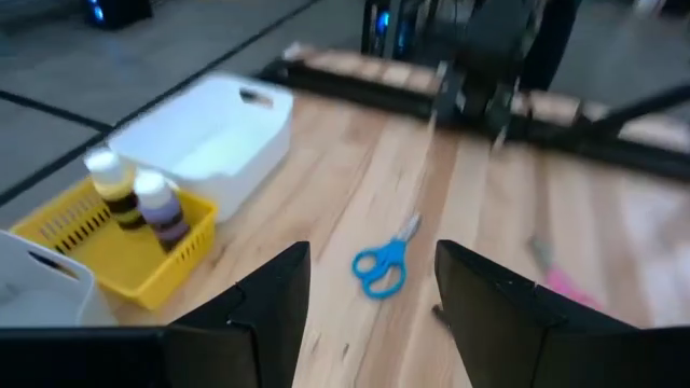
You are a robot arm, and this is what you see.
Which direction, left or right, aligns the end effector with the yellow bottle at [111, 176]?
left
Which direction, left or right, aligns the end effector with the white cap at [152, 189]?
left
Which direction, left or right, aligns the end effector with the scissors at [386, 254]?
right
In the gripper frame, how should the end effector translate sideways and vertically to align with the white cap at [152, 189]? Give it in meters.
0.178 m left / 0.040 m down
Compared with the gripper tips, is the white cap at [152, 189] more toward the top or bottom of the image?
top
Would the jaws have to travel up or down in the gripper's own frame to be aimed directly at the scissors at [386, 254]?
down
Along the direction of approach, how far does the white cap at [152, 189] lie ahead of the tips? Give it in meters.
around 0.186 m
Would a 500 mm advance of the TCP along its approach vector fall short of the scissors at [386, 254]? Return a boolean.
false
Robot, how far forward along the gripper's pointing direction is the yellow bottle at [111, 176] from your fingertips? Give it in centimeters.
around 21.5 cm
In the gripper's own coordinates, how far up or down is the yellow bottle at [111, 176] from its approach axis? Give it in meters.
0.037 m down
